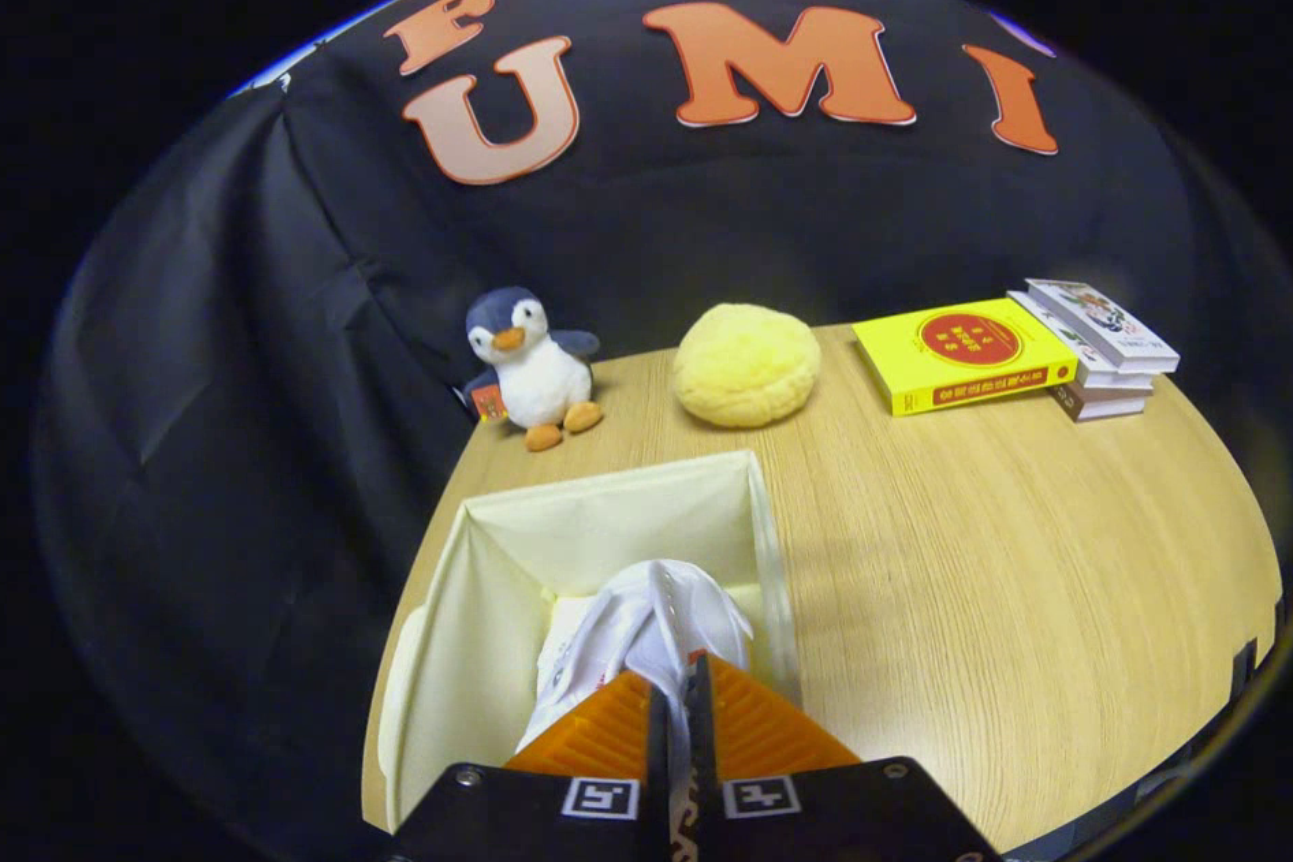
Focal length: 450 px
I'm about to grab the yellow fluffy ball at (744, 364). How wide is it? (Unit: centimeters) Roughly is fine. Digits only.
15
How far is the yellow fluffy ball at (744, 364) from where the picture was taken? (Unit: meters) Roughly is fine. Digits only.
0.42
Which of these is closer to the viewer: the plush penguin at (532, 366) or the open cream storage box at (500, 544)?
open cream storage box
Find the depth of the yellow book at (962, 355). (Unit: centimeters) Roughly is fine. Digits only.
42
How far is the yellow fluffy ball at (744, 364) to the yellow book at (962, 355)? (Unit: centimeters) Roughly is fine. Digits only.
27
